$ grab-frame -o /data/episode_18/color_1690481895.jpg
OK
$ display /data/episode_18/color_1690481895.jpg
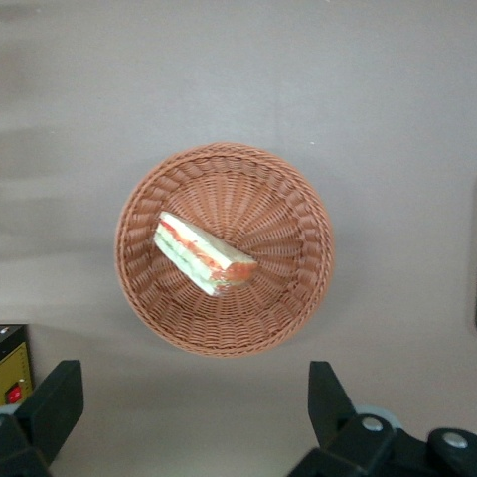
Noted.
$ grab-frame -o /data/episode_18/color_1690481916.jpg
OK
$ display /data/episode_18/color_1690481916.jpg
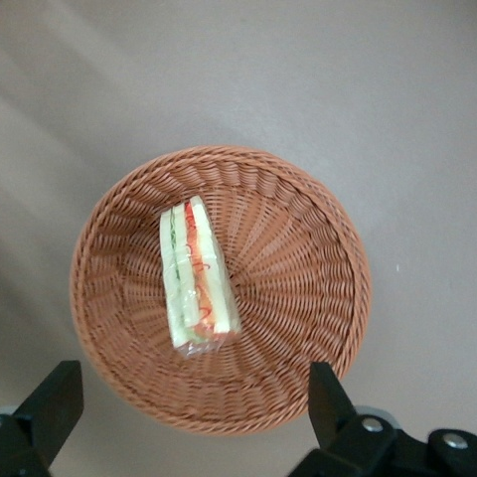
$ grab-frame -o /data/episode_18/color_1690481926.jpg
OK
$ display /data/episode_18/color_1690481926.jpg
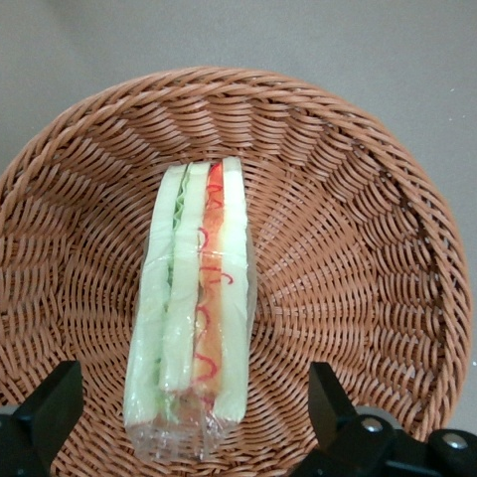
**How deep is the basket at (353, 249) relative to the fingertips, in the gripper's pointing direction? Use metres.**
0.097 m

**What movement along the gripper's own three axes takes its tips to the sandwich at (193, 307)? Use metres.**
left 0.003 m, up 0.024 m and forward 0.008 m

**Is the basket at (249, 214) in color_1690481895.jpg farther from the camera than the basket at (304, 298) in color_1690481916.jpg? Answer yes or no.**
yes

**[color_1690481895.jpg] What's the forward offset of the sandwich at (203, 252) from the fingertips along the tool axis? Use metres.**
0.303 m

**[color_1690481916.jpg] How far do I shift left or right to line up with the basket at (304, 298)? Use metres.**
right 0.096 m

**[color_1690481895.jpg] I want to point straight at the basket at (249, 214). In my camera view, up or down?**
up

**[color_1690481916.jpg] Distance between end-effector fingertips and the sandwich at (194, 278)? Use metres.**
0.167 m

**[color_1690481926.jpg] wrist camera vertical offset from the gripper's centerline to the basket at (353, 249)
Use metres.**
up 0.033 m

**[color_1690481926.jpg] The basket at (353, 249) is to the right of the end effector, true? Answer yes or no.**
yes

